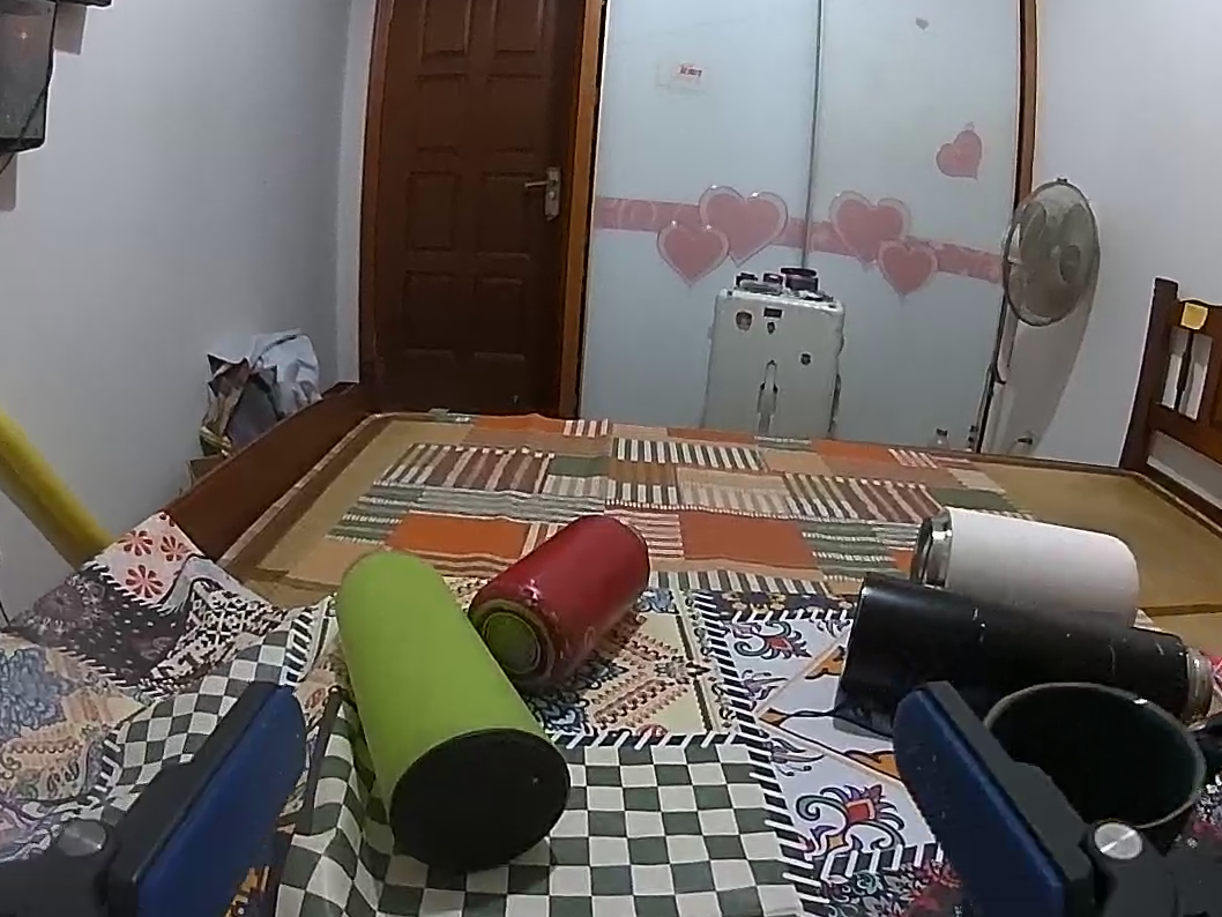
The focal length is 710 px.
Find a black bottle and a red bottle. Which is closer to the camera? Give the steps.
Black bottle: at (1016, 654), depth ~ 28.3 cm
Red bottle: at (572, 596), depth ~ 33.1 cm
Comparison: 28.3 < 33.1
Closer: black bottle
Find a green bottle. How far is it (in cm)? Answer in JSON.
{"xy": [445, 694], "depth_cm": 22.9}
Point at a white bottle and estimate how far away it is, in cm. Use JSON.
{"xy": [1028, 556], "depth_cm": 33.7}
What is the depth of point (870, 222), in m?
2.04
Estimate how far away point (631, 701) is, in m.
0.33
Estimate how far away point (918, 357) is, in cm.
217.8
